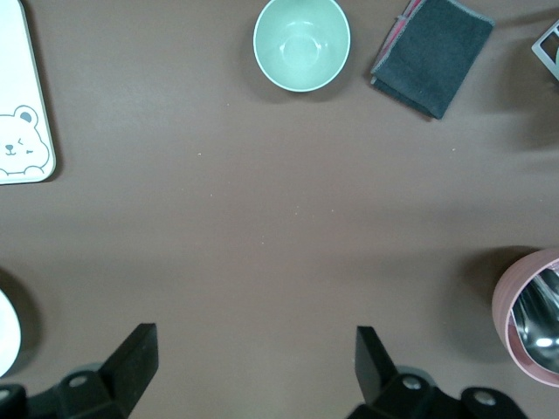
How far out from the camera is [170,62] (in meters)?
0.474

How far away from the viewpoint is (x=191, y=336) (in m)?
0.557

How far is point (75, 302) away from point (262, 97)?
0.448 metres

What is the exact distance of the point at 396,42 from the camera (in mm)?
441

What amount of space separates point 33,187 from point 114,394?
1.732 feet

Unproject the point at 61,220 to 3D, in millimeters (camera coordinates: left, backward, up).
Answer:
(345, -525, -15)

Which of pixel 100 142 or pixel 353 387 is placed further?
pixel 353 387

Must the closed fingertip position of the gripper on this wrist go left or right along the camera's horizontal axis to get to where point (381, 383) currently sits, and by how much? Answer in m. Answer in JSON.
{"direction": "right", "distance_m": 0.044}

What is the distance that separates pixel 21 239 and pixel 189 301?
284 mm

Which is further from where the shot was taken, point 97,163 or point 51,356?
point 51,356

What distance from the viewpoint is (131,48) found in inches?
18.58

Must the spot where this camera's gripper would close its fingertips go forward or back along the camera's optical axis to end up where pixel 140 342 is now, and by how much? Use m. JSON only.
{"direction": "back", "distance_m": 0.032}

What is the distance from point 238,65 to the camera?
1.549 ft

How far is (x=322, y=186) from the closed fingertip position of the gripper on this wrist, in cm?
35.9

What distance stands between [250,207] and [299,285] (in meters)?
0.145

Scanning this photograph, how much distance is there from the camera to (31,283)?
54.7cm

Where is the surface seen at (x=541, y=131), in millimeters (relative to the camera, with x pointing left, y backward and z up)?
(-371, -477, 114)

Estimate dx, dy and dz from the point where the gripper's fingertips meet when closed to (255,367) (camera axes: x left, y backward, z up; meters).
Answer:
(0.033, -0.401, -0.204)

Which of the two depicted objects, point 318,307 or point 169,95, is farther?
point 318,307

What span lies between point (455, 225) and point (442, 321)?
159mm

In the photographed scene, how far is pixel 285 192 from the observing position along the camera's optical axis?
19.90 inches

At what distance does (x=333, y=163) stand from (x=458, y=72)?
0.206 m

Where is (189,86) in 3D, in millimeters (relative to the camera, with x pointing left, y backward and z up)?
(131, -480, 177)

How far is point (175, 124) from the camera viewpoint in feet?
1.610

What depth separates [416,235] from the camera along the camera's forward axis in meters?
0.512
